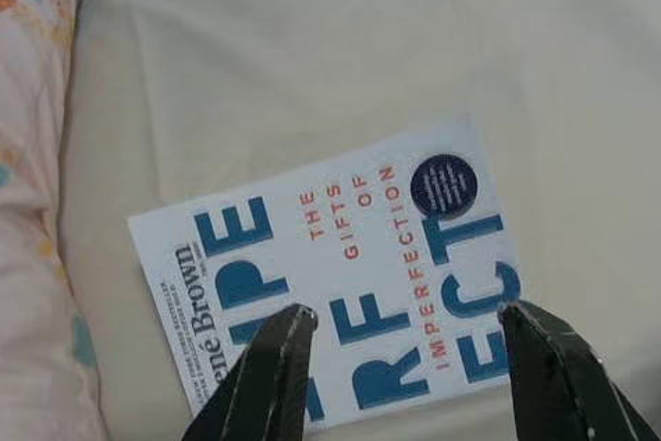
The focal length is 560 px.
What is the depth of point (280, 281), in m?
0.320
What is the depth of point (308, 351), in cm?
10.4
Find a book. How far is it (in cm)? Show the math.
Position in the image: (386, 235)
Endpoints: (169, 346), (511, 240)
Apparent size = sqrt((511 - 169)^2 + (346 - 240)^2) = 358 px
Actual size: about 20.3 cm
Depth = focal length * actual size / apparent size = 560 * 20.3 / 358 = 31.8 cm
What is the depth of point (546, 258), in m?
0.325
